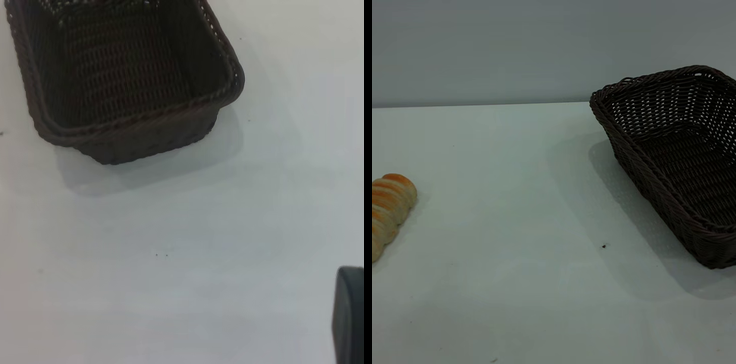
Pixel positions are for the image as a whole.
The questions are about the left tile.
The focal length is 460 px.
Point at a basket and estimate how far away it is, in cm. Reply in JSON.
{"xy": [131, 125], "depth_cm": 40.9}
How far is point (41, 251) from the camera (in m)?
0.45
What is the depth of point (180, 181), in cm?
50.1
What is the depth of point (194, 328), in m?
0.42
